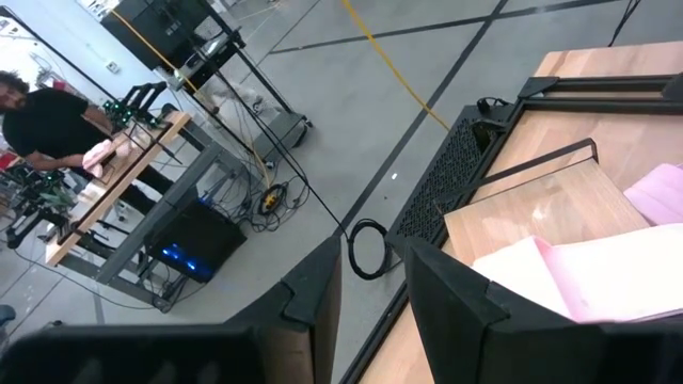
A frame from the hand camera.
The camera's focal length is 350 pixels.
### Distance of the point at <313, 115> from the lens?
10.2 feet

### Tell me if the point at <474, 367> is farther away than the point at <424, 365>.
No

### At what distance from the camera does the point at <155, 48> appear?
7.2 feet

### Depth estimate for the point at <361, 94>, please.
9.5 feet

### Which one is closer to the lens, the point at <442, 322> or the point at <38, 49>, in this image?
The point at <442, 322>

### How far apart are the point at <442, 322> and the point at <155, 48> in real space, point to point?
8.7 feet

### Next, the distance between the point at <313, 115> and the point at <474, 367>.
10.4 feet

